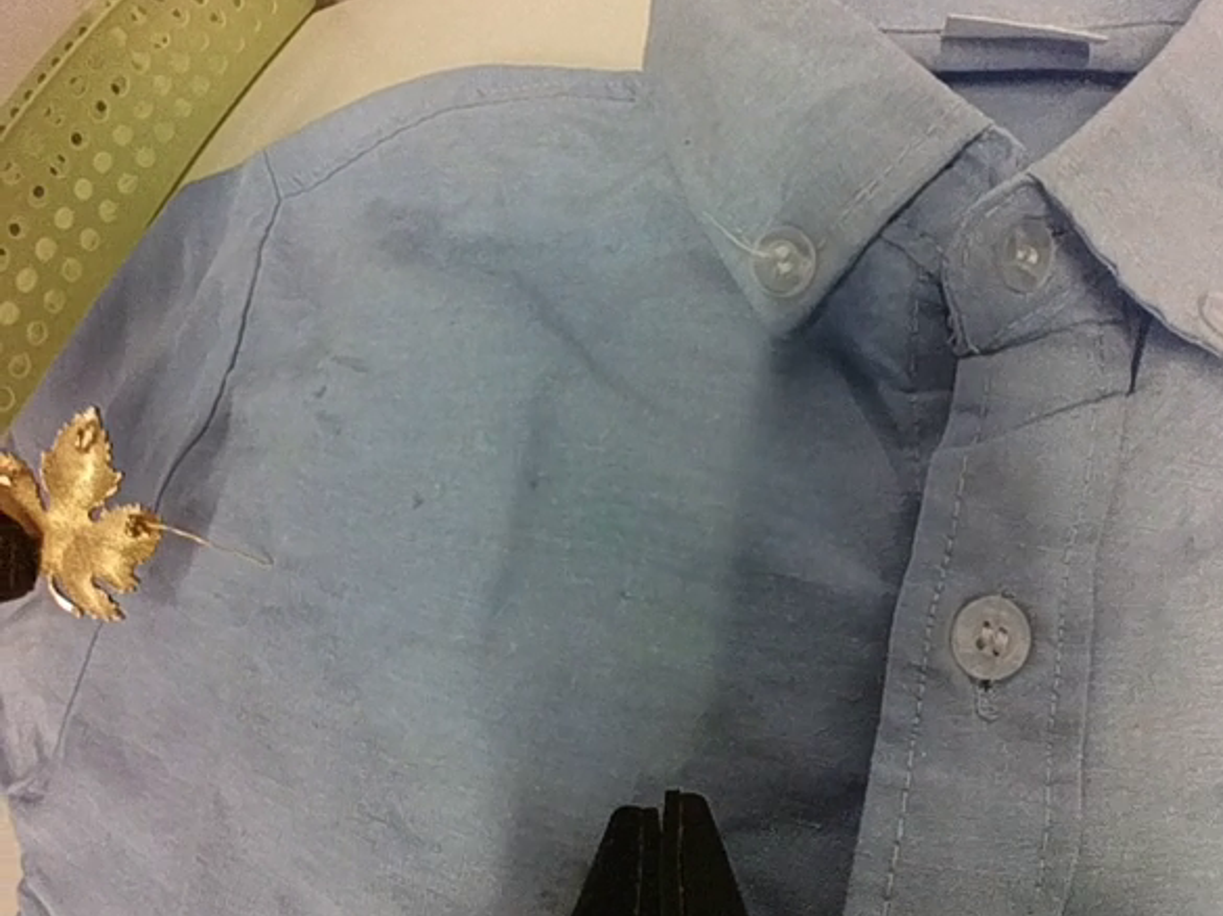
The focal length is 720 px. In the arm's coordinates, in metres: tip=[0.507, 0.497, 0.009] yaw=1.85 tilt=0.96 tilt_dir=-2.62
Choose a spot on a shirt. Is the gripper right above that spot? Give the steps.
Shirt: at (801, 421)
Spot straight below the gripper: (649, 836)
Offset right in the picture ~ 0.027 m
Offset up in the picture ~ 0.062 m
Picture right, in the arm's axes = (cos(yaw), sin(yaw)) = (cos(1.85), sin(1.85)) = (-0.276, 0.961)
Picture up, in the arm's axes = (-sin(yaw), cos(yaw)) = (-0.961, -0.276)
Move = offset right * picture right + offset up * picture up = 0.027 * (-0.276, 0.961) + 0.062 * (-0.961, -0.276) = (-0.067, 0.009) m
Goal = tip + move = (0.507, 0.497) + (-0.067, 0.009) = (0.440, 0.506) m
Distance to move = sqrt((-0.067)**2 + 0.009**2) = 0.068 m
Lined up (within 0.02 m)? 0.068 >= 0.02, so no
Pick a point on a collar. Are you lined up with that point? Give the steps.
Collar: at (805, 122)
Spot straight below the gripper: (649, 836)
Offset right in the picture ~ 0.038 m
Offset up in the picture ~ 0.107 m
Picture right, in the arm's axes = (cos(yaw), sin(yaw)) = (cos(1.85), sin(1.85)) = (-0.276, 0.961)
Picture up, in the arm's axes = (-sin(yaw), cos(yaw)) = (-0.961, -0.276)
Move = offset right * picture right + offset up * picture up = 0.038 * (-0.276, 0.961) + 0.107 * (-0.961, -0.276) = (-0.113, 0.007) m
Goal = tip + move = (0.507, 0.497) + (-0.113, 0.007) = (0.394, 0.504) m
Distance to move = sqrt((-0.113)**2 + 0.007**2) = 0.113 m
Lined up (within 0.02 m)? 0.113 >= 0.02, so no
